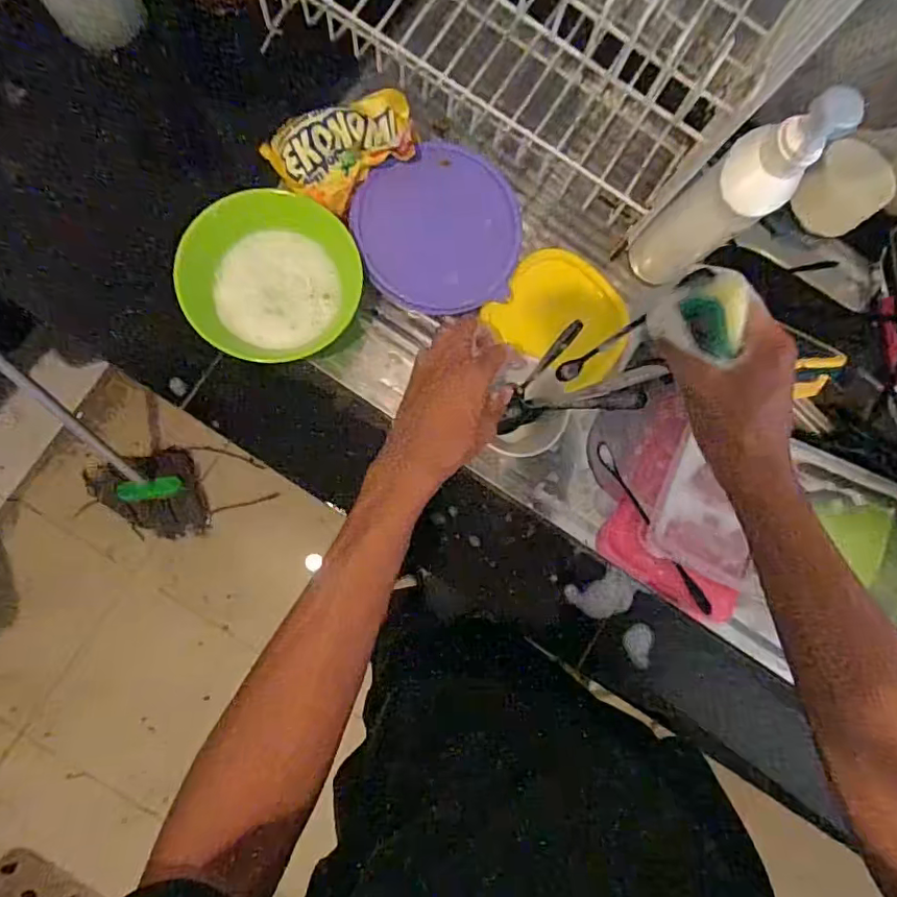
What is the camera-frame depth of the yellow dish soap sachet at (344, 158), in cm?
54.2
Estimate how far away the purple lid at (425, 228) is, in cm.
55.1
